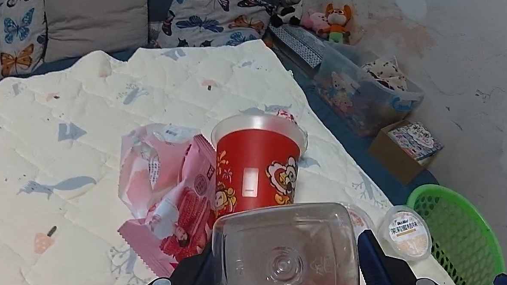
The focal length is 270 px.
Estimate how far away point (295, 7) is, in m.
1.38
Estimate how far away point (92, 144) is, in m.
0.25
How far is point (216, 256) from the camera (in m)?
0.10
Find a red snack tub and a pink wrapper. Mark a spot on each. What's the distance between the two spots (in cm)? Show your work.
Red snack tub: at (260, 149), depth ≈ 20.6 cm
Pink wrapper: at (166, 178), depth ≈ 20.6 cm
Difference in the image plane ≈ 8.4 cm
Depth difference = 20.6 - 20.6 = 0.0 cm
Distance = √(difference in the image plane² + depth difference²) = √(8.4² + 0.0²) = 8.4 cm
